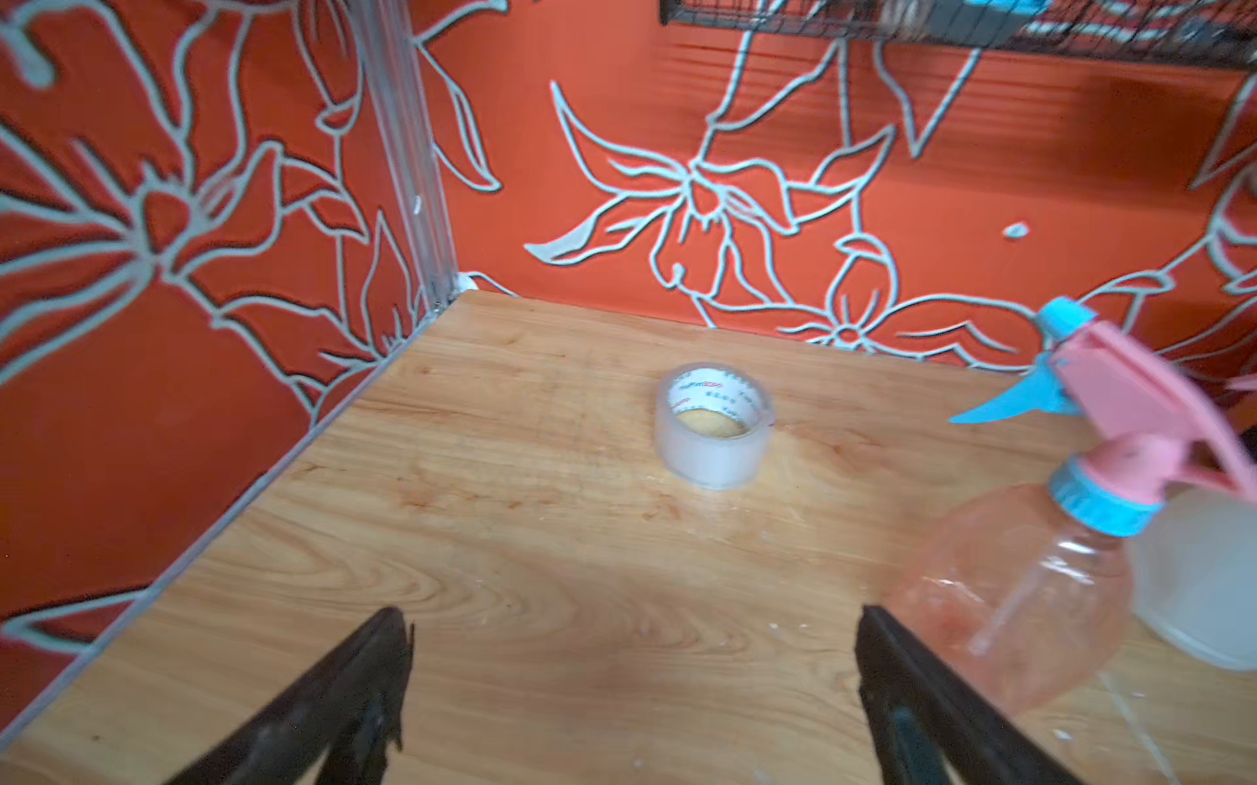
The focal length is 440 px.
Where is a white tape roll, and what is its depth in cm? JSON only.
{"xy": [713, 462], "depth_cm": 31.9}
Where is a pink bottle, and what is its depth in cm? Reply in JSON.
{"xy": [1015, 593], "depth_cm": 20.4}
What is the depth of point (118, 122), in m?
0.24
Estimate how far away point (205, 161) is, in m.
0.29
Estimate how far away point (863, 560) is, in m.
0.29
